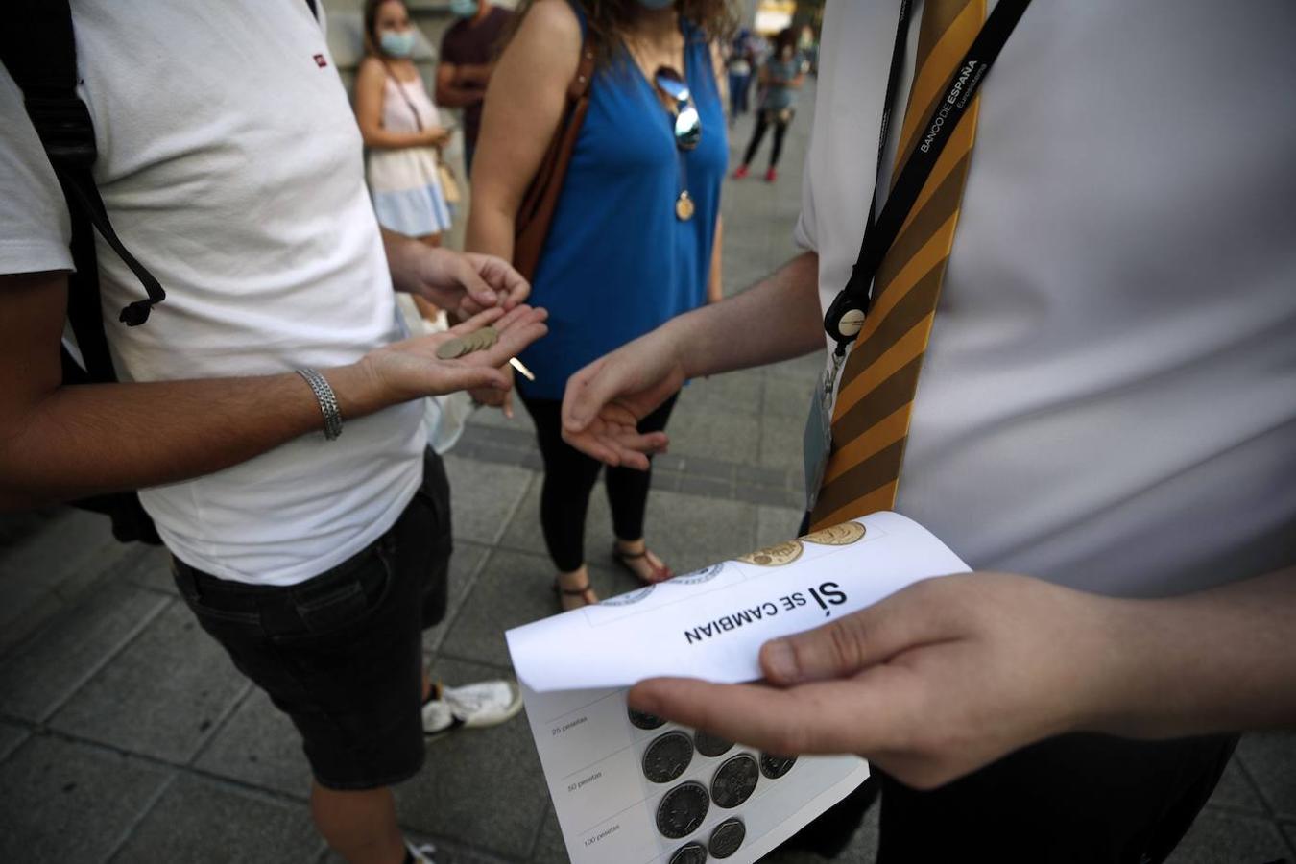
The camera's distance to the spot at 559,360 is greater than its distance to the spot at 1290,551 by 3 ft.
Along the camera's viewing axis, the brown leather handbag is 4 ft out.
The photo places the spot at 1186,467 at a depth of 2 ft.
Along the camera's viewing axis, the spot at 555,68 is 4 ft out.
